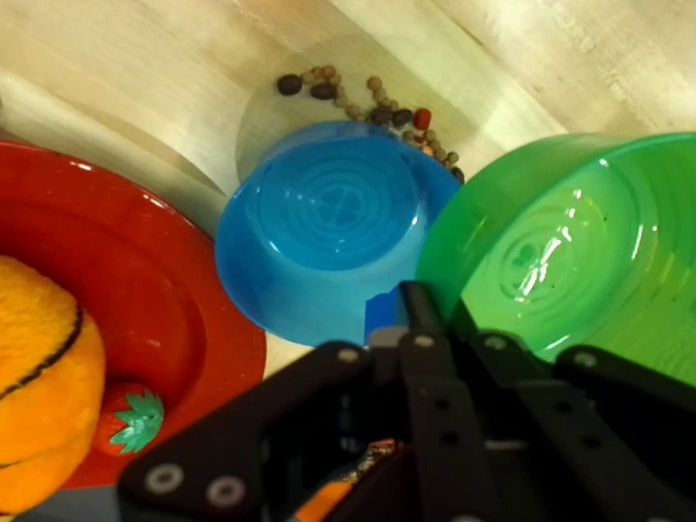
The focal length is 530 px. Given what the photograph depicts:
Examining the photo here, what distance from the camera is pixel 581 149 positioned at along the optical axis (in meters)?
0.144

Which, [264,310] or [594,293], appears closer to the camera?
[594,293]

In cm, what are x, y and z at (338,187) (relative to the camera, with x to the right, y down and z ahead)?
(-0.5, -3.6, 26.3)

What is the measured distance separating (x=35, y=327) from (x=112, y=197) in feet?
0.211

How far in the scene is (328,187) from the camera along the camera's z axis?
0.861ft

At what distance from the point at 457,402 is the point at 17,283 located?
21.0 centimetres

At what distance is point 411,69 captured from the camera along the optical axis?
240 millimetres

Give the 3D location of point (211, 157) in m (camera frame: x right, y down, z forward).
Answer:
(-0.065, -0.049, 0.253)

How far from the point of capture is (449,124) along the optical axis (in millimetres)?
258

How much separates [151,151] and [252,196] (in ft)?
0.170

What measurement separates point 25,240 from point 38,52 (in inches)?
3.75

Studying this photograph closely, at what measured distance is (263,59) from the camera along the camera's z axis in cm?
22.9

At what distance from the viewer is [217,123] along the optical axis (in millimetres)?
243

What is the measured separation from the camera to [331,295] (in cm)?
29.4

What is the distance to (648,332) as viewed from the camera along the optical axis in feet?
0.667

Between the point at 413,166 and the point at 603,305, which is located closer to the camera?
the point at 603,305

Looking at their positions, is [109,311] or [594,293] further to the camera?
[109,311]
